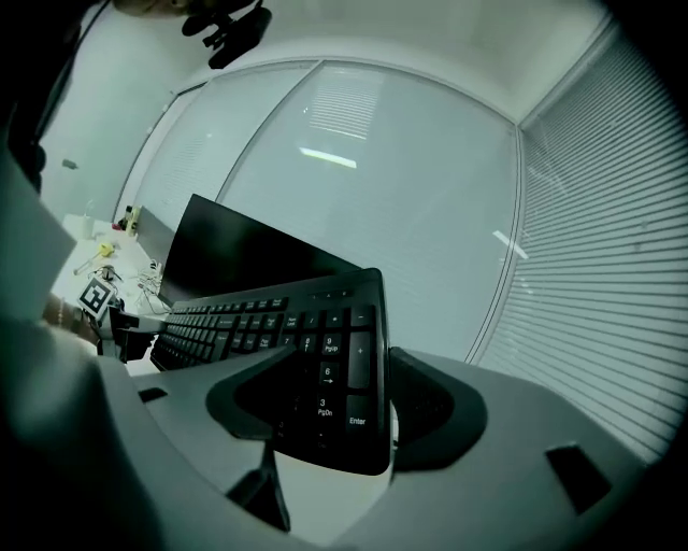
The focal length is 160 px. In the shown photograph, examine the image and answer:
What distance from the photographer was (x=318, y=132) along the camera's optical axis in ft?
1.907

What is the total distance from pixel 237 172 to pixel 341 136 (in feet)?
1.659

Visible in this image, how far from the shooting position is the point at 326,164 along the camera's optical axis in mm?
571

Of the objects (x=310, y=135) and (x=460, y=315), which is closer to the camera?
(x=460, y=315)

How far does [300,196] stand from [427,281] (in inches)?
21.85

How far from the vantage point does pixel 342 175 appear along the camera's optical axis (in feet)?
1.844

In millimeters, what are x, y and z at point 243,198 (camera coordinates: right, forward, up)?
(-434, 605, 315)

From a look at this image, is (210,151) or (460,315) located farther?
(210,151)

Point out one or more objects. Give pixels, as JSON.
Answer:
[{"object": "keyboard", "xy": [269, 322]}]

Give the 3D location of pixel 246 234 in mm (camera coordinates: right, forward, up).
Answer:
(-259, 391, 99)

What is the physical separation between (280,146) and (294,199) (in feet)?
0.987

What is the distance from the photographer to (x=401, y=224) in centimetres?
53.4

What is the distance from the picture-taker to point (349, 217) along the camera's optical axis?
0.554m

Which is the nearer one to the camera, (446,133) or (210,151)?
(446,133)

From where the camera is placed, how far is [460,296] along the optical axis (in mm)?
503

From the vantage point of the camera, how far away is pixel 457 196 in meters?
0.512

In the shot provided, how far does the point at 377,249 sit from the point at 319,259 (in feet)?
0.735

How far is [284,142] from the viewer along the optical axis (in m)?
0.598
